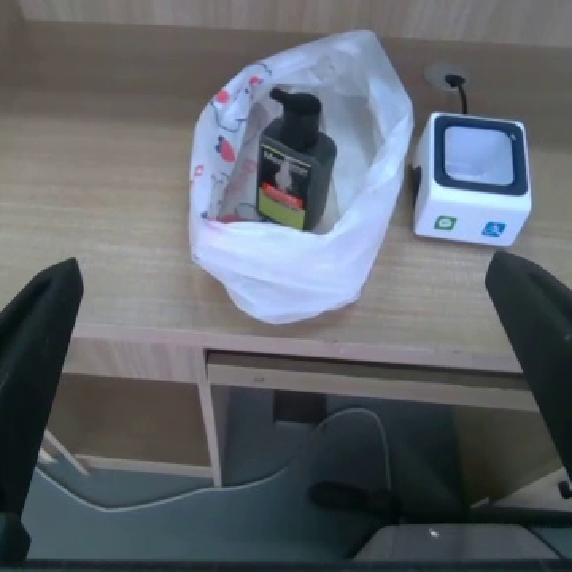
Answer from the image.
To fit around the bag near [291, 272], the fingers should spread 19 centimeters.
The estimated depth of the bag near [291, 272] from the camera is 41 centimeters.
